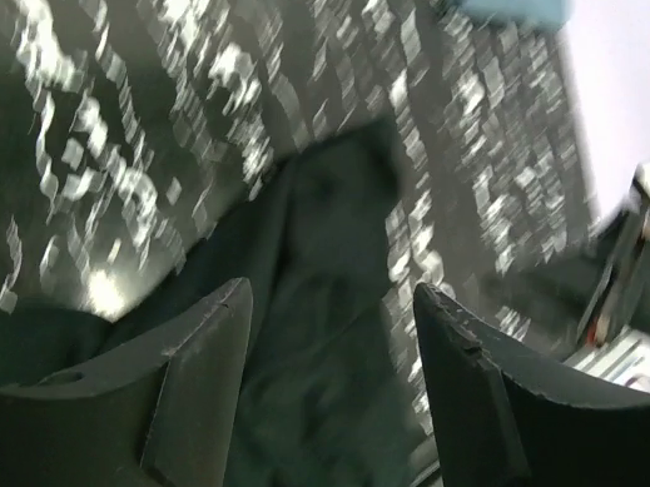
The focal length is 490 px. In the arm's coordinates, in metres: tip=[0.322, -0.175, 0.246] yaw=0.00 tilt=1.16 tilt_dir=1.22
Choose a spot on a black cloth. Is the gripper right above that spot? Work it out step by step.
Black cloth: at (321, 446)
Spot straight below the gripper: (123, 302)
Offset right in the image ≈ 0.139 m
Offset up in the image ≈ -0.104 m
Image right, in the arm's axes = (cos(yaw), sin(yaw)) = (cos(0.00), sin(0.00)) = (1.000, 0.000)
Image up, in the arm's axes = (-sin(yaw), cos(yaw)) = (0.000, 1.000)
Move = offset right · image right + offset up · image up = 0.139 · (1.000, 0.000) + (-0.104) · (0.000, 1.000) = (0.139, -0.104) m
Target = tip + move = (0.322, -0.175) + (0.139, -0.104) = (0.461, -0.279) m
Distance to move = √(0.139² + (-0.104)²) = 0.174 m
Lined up (within 0.02 m)? 0.174 ≥ 0.02, so no
